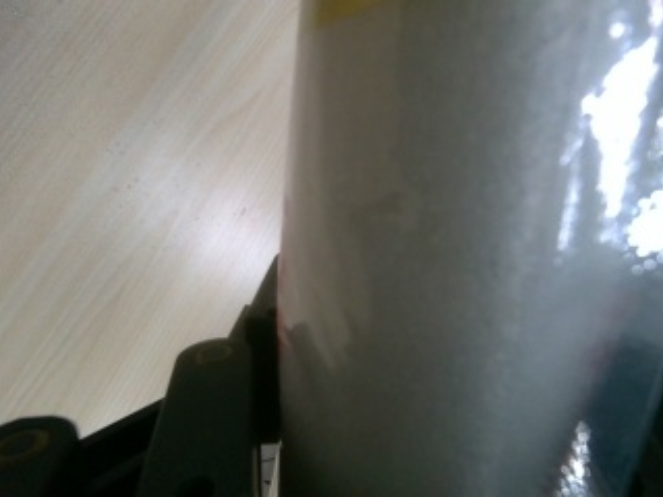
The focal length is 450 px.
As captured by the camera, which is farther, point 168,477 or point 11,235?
point 11,235

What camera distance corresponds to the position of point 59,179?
0.194 m

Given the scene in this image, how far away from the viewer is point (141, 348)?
1.042 feet

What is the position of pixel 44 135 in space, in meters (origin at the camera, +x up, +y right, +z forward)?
(0.043, -0.110, 0.179)

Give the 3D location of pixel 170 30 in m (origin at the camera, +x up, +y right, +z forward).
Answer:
(0.100, -0.073, 0.211)

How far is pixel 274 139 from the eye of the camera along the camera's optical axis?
0.352m

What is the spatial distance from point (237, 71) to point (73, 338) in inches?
6.90

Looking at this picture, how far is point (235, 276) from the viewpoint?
40.3 cm

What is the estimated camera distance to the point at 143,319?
302 millimetres

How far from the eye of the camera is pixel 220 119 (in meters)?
0.276

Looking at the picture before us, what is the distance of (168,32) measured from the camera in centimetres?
21.0

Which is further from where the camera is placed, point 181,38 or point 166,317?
point 166,317

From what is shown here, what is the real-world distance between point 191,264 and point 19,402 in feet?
0.417

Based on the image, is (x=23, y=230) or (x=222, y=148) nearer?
(x=23, y=230)

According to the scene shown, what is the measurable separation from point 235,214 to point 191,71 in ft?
0.431

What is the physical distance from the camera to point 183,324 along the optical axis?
355 mm

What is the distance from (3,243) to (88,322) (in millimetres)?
80

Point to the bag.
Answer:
(481, 257)
